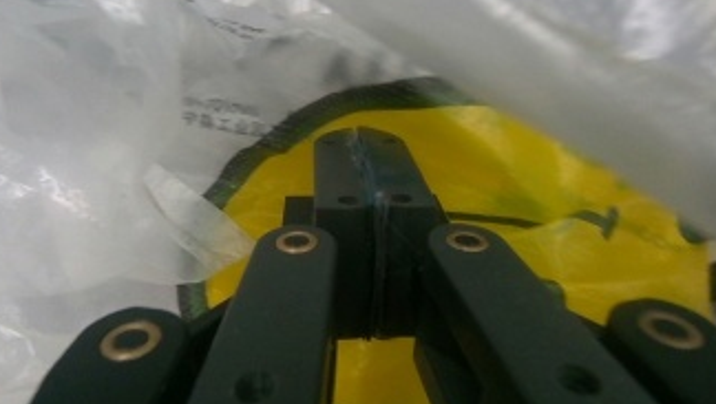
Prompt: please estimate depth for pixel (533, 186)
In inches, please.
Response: Around 5.0 inches

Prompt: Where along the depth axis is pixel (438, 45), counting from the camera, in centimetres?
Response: Around 15.6 centimetres

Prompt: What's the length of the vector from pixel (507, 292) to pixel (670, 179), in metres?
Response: Around 0.106 metres

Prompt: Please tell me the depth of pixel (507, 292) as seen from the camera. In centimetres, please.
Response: Around 6.8 centimetres

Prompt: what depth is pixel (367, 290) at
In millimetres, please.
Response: Around 89 millimetres

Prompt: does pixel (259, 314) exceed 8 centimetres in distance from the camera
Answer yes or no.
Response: No

